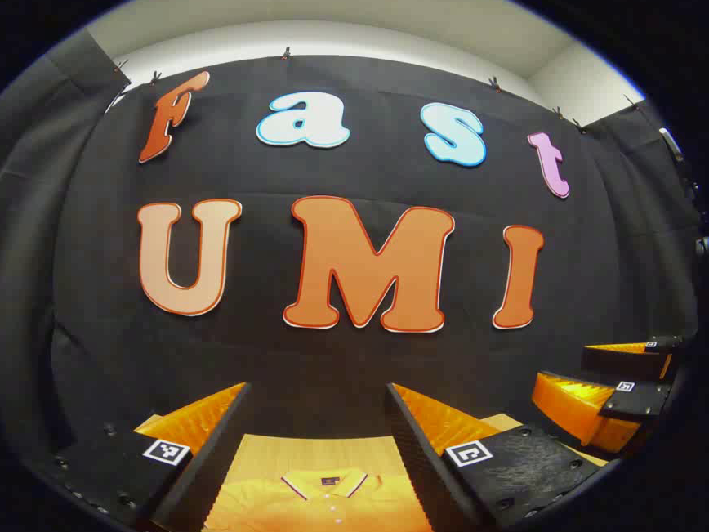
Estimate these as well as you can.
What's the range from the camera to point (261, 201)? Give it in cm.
Approximately 55.1 centimetres.
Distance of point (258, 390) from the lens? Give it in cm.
Approximately 53.4 centimetres.
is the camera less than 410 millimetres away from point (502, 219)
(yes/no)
No.
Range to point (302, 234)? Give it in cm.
Approximately 56.3 centimetres.
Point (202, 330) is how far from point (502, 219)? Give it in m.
Approximately 0.852 metres.
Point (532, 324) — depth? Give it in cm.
Approximately 65.9 centimetres.
